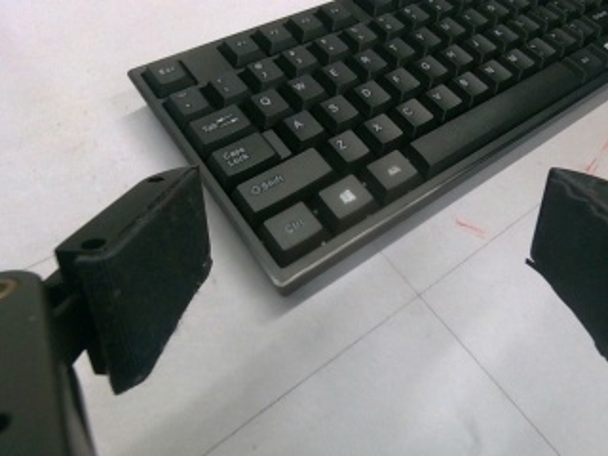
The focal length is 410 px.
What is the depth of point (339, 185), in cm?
16.0
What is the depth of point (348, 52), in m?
0.203
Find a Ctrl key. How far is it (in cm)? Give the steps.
Location: (291, 232)
Endpoints: (268, 248), (317, 218)
Size in pixels = √((317 − 268)² + (248 − 218)²) = 57 px
Actual size ≈ 2.0 cm
Distance = focal length × actual size / size in pixels = 410 × 2.0 / 57 = 14.4 cm
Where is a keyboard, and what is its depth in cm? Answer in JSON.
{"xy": [333, 113], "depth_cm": 17.8}
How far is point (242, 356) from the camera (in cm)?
13.9
